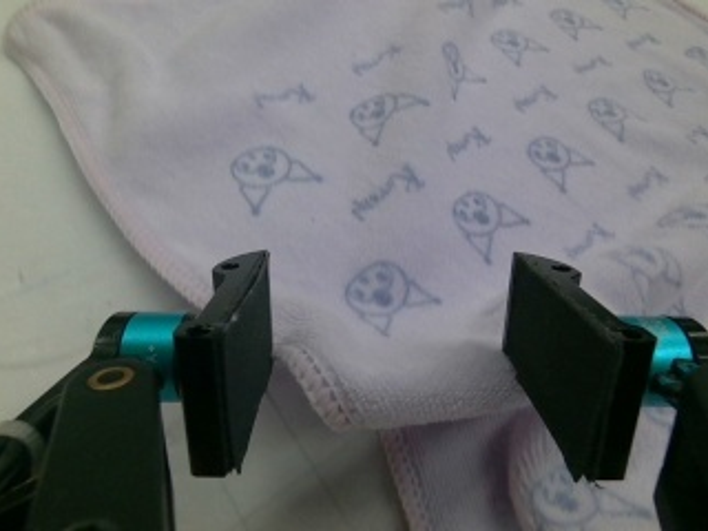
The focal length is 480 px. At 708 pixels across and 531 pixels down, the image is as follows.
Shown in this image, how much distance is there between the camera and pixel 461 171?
18.2 centimetres

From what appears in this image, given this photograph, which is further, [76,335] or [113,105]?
[113,105]

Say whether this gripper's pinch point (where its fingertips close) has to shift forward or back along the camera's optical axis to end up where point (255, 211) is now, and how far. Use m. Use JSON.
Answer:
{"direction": "forward", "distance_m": 0.038}

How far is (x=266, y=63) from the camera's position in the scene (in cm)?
19.3

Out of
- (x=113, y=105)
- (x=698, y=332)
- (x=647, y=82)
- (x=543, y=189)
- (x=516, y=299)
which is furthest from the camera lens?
(x=647, y=82)

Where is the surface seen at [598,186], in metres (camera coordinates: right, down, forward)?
(0.097, -0.031, 0.192)

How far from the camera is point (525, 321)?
9.5 centimetres

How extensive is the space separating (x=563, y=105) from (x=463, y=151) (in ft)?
0.22

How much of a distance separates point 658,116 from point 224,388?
0.814ft

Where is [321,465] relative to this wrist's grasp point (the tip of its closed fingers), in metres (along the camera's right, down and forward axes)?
(-0.015, 0.042, 0.004)

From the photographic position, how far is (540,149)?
0.655 feet

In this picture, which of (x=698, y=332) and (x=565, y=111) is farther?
(x=565, y=111)

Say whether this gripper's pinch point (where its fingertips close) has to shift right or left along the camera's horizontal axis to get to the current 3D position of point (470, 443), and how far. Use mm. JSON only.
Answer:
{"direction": "right", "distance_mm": 19}

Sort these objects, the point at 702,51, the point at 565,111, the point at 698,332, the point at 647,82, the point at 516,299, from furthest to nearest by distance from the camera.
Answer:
the point at 702,51 > the point at 647,82 > the point at 565,111 > the point at 516,299 > the point at 698,332

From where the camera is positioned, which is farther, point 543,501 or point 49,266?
point 49,266

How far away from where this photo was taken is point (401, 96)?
0.20m

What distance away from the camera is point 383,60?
20.9cm

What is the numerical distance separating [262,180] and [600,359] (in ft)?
0.40

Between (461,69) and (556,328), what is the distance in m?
0.17

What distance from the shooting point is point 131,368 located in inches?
2.57

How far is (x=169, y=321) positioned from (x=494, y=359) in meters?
0.07

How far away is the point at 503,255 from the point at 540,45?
0.475 feet

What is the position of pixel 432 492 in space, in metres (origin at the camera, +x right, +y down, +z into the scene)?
(0.016, 0.047, 0.100)

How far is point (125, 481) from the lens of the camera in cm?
4.8

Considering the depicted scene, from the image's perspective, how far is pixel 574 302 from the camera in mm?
81

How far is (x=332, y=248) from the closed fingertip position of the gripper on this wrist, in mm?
38

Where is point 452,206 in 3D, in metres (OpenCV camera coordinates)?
(0.035, -0.021, 0.171)
